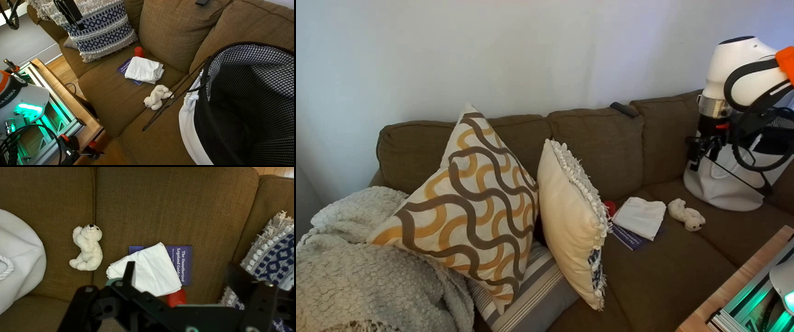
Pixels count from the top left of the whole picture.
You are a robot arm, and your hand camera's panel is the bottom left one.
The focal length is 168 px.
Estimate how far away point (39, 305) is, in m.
0.687
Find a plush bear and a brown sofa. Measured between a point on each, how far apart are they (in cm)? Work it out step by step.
Plush bear: pixel (90, 252), depth ≈ 60.6 cm
Brown sofa: pixel (172, 208), depth ≈ 57.2 cm
Difference across the image ≈ 32.5 cm
Depth difference = 60.6 - 57.2 = 3.4 cm
Total distance = √(difference across the image² + depth difference²) = √(32.5² + 3.4²) = 32.7 cm
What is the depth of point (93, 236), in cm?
60.1
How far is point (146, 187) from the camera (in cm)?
56.3
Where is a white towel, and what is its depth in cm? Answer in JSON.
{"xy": [158, 268], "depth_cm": 60.9}
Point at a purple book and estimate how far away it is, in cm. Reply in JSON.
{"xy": [186, 265], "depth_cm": 62.2}
